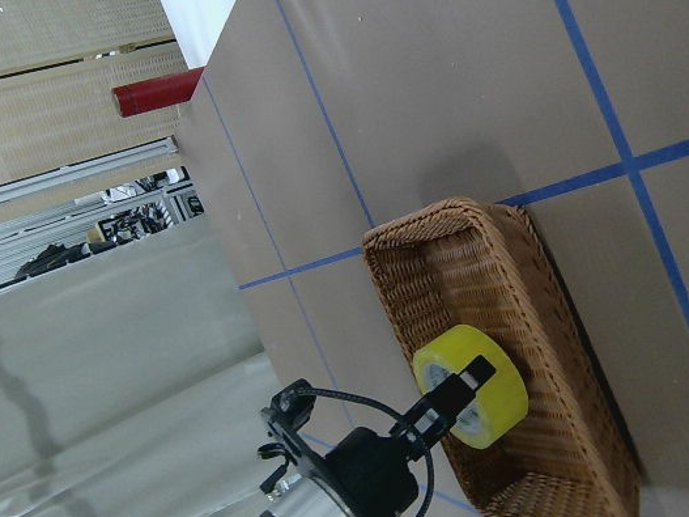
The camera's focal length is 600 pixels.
Is the spot at pixel (x=39, y=200) in excess of 100 cm from the lens? Answer in JSON.
Answer:
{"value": true}
Depth to the spot at pixel (x=317, y=80), please. Use centimetres. Answer in JSON.
Answer:
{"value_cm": 75.4}
I need to know: is the spot at pixel (x=226, y=50) over 80 cm from the camera? Answer in JSON.
Answer:
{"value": true}
Range to the spot at pixel (x=642, y=453) in centimetres? Answer in JSON.
Answer:
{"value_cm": 50.7}
Check which of the spot at pixel (x=541, y=202) and the spot at pixel (x=24, y=373) is farther from the camera. Answer in JSON.
Answer:
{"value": "spot at pixel (x=24, y=373)"}
